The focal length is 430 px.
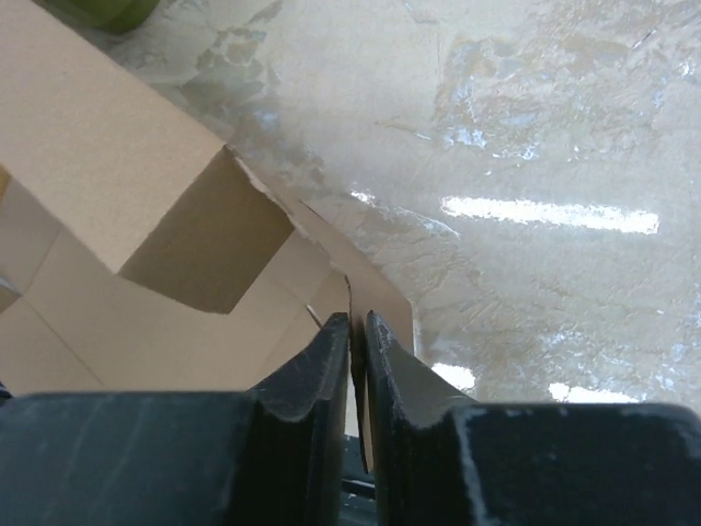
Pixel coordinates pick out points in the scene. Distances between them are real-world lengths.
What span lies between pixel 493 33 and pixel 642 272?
0.189m

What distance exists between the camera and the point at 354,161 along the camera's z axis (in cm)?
32.6

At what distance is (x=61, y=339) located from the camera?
35.3 cm

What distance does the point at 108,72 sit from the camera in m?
0.168

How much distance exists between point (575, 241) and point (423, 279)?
0.338 feet

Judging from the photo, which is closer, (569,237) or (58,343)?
(569,237)

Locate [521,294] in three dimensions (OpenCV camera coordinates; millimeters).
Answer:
(109, 16, 289)

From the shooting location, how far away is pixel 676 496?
0.029 m

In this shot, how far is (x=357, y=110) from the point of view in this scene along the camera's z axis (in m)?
0.327

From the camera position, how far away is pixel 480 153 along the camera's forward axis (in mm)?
299

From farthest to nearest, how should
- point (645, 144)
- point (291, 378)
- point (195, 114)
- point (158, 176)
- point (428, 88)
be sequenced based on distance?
1. point (195, 114)
2. point (428, 88)
3. point (645, 144)
4. point (158, 176)
5. point (291, 378)

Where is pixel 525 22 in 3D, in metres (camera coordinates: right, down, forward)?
(0.113, -0.169, 0.291)

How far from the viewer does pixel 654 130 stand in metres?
0.267

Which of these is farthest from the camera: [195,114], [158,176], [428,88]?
[195,114]

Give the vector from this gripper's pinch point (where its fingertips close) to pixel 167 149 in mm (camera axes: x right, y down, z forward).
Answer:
(-69, -62, 7)

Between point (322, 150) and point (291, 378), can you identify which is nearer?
point (291, 378)

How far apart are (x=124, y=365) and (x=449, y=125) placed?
311 millimetres

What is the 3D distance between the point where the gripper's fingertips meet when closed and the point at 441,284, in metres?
0.167

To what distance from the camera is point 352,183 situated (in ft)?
1.071

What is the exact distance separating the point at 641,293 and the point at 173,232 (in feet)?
0.887

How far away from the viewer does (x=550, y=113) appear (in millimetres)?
285

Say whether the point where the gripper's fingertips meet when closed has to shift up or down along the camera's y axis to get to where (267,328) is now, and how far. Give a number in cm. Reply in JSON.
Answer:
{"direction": "down", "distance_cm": 2.6}

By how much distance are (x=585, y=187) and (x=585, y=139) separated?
0.032 meters

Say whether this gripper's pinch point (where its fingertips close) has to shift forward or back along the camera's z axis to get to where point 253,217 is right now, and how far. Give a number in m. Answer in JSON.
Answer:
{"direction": "forward", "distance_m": 0.050}

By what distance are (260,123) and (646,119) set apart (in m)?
0.276

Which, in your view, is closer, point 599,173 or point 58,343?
point 599,173

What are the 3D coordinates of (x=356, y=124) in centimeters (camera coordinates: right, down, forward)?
(-0.2, -11.0, 32.7)
